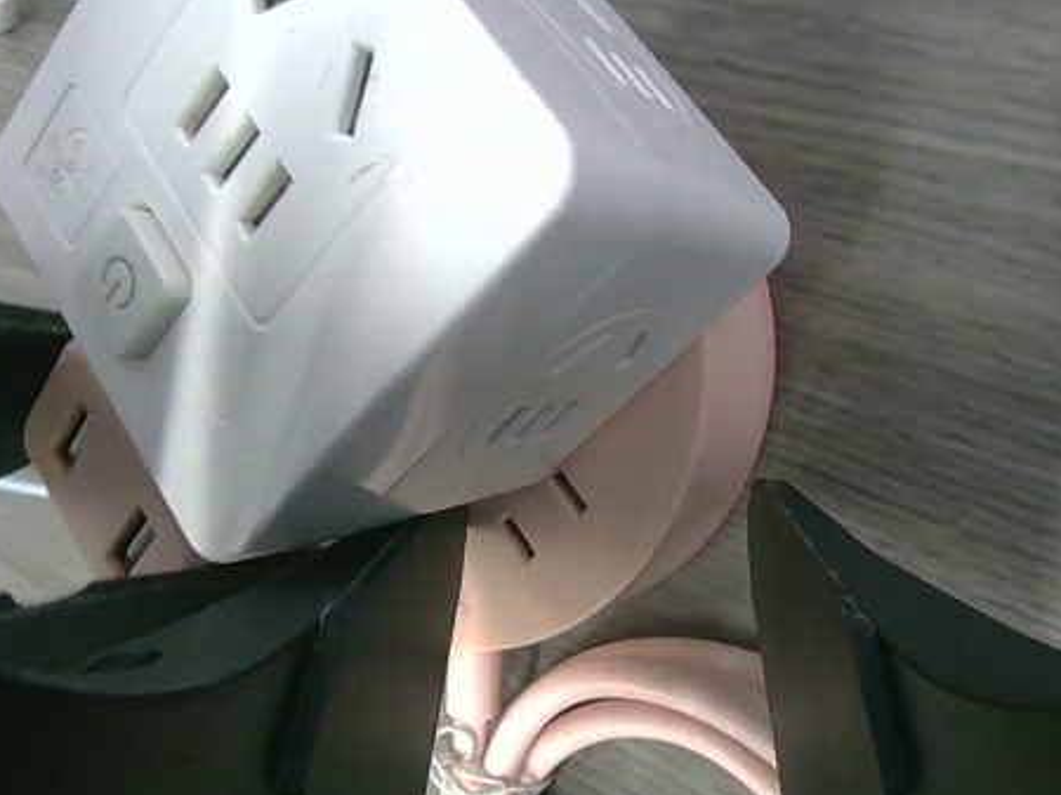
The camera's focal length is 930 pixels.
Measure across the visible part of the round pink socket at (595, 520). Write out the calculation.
Physical size ≈ 6.2 cm
Endpoints: (470, 616), (772, 386)
Size in the image = sqrt((772 - 470)^2 + (616 - 386)^2) = 380 px
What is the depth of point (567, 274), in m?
0.080
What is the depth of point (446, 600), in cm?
13.5
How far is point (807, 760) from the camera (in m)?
0.102
